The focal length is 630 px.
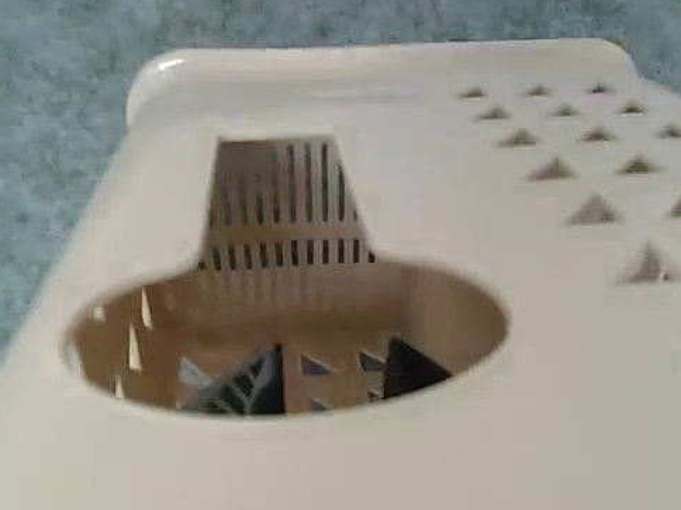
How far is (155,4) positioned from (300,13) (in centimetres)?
5.0

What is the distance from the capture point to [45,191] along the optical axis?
0.21m

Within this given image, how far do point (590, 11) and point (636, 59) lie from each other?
0.082 ft

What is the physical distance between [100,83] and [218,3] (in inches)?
1.96

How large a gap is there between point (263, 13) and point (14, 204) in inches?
4.16

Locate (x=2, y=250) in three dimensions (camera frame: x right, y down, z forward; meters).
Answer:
(-0.105, -0.001, 0.202)

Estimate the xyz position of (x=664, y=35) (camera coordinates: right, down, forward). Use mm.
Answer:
(122, -83, 242)

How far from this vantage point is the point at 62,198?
0.21m

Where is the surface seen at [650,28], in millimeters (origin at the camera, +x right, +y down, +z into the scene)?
(117, -85, 242)

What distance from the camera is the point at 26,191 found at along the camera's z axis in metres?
0.21

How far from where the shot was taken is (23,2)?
0.732 feet

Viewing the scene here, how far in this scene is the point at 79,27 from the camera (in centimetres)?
22.3

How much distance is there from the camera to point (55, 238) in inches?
8.03

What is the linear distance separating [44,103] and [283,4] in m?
0.09

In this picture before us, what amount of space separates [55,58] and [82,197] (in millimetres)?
50

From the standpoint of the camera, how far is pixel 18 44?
0.22m

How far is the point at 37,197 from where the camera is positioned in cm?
20.7

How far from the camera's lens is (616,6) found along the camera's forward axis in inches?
9.57
